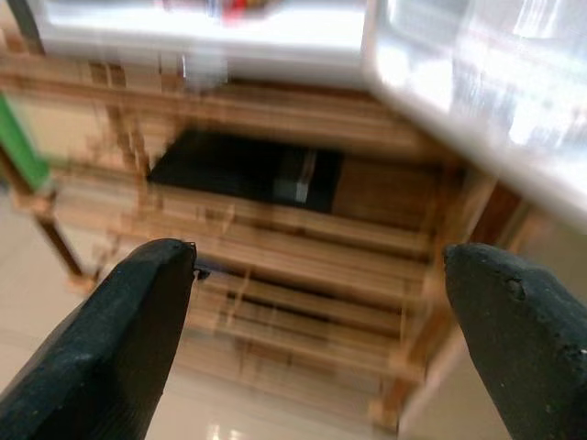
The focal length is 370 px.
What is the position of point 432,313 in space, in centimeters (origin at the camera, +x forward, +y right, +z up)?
(43.9, 16.4, -11.7)

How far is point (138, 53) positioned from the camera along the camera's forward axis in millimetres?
368

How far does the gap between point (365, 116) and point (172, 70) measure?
200 millimetres

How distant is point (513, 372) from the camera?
0.072 m

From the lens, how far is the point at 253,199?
0.496 metres

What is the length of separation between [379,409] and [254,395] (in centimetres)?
25.2

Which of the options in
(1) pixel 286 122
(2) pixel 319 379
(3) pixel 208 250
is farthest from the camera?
(2) pixel 319 379

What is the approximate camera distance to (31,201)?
54.0 centimetres

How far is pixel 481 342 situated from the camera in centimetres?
8.4

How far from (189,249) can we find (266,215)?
397 mm

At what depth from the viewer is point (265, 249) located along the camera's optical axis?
1.545 feet

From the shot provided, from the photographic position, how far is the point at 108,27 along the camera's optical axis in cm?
35.8

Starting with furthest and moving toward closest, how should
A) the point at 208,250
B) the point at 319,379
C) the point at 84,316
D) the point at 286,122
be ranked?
the point at 319,379, the point at 208,250, the point at 286,122, the point at 84,316

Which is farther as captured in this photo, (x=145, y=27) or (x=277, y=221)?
(x=277, y=221)

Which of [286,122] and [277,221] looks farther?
[277,221]

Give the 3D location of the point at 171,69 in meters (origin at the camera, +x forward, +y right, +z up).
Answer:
(0.364, -0.121, 0.144)

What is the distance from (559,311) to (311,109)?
26.3 centimetres

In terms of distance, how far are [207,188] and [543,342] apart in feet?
1.580

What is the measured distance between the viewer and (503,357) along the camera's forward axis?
0.247 ft

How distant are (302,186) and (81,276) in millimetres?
479

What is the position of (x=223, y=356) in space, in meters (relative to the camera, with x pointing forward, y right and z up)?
(0.806, -0.156, -0.308)

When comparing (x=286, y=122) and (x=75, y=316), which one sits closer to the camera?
(x=75, y=316)

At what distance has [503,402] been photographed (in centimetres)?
7.6
